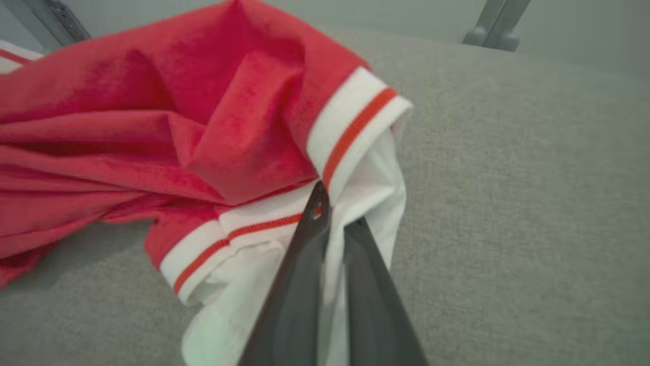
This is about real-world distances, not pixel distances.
Going straight from pixel (137, 330) to pixel (61, 287) covers 2 inches.
The depth of pixel (519, 182) is 5 inches.
Pixel (61, 287) has a depth from the camera of 5 inches.
In this image, the depth of pixel (80, 272) is roughly 5 inches.
From where the picture was taken, pixel (451, 344) is about 4 inches away.
